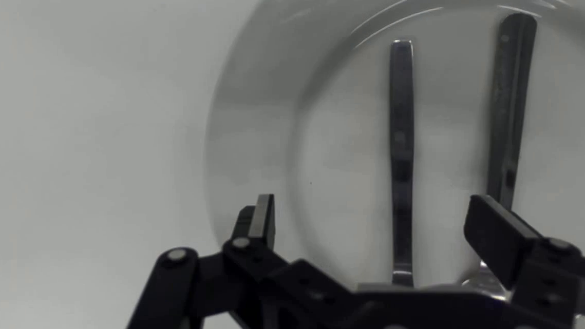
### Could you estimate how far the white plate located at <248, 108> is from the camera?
19.7 cm.

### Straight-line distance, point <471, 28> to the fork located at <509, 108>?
4.4 cm.

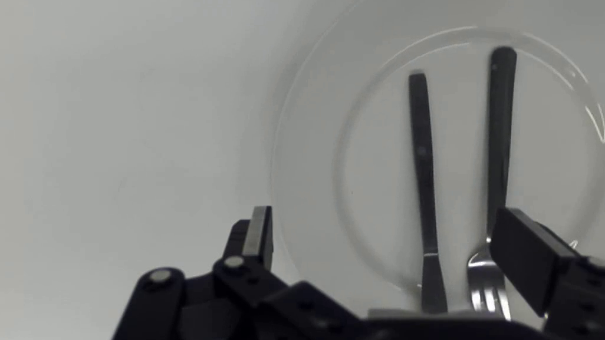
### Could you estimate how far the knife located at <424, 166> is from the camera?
26.0 cm.

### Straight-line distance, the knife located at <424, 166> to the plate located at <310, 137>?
7.6 cm.

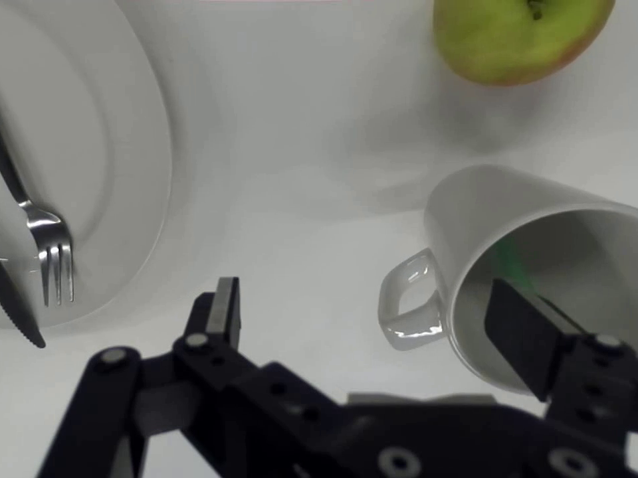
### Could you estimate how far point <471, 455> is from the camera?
7.9 cm.

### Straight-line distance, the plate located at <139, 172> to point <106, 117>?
3.6 cm.

